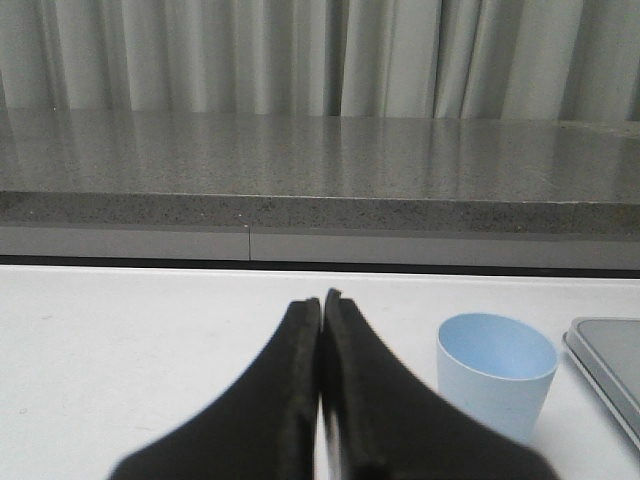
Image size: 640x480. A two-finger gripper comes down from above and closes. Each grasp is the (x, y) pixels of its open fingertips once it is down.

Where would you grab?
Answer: [[423, 361], [562, 398]]

